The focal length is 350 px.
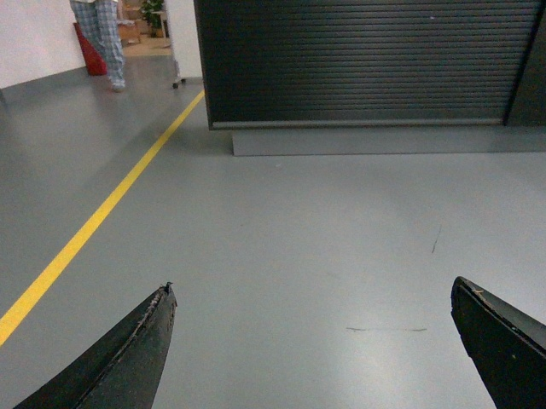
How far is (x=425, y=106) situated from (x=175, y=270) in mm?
1260

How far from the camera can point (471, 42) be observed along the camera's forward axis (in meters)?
1.39

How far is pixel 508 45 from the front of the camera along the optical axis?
139.4 centimetres

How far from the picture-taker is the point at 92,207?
1.28 meters

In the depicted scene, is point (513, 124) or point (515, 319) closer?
point (515, 319)

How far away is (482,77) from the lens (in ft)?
4.77

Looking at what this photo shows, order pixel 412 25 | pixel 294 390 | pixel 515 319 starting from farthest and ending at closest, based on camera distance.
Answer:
pixel 412 25 → pixel 294 390 → pixel 515 319

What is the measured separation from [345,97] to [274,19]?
17.06 inches

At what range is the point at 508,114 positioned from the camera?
1.52 m

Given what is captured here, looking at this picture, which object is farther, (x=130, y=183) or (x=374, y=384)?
(x=130, y=183)

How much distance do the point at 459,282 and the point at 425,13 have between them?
1.57 meters

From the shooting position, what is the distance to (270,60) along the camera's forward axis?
142.4 cm

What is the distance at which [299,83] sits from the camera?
146.8cm

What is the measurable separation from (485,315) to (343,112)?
1535 mm

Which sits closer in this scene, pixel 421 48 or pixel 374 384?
pixel 374 384

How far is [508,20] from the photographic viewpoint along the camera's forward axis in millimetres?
1351

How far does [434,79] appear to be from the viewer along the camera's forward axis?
4.787ft

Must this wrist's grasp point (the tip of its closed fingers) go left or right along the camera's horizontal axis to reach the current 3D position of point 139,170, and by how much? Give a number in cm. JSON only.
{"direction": "left", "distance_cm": 65.5}

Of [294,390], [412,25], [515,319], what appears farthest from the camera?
[412,25]

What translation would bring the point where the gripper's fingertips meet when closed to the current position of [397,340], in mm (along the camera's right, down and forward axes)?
(254, 268, 661)

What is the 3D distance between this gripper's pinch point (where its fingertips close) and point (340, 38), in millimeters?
1490

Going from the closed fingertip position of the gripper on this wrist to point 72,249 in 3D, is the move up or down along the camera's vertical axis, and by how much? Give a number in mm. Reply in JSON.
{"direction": "down", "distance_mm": 98}

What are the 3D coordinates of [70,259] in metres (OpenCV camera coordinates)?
(-0.628, 0.146, 1.015)

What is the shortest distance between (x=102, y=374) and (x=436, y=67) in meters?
1.66

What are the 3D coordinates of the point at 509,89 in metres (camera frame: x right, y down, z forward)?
(0.999, -0.529, 1.479)

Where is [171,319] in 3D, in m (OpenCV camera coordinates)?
(-0.032, 0.032, 0.101)

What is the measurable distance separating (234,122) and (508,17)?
119.1 centimetres
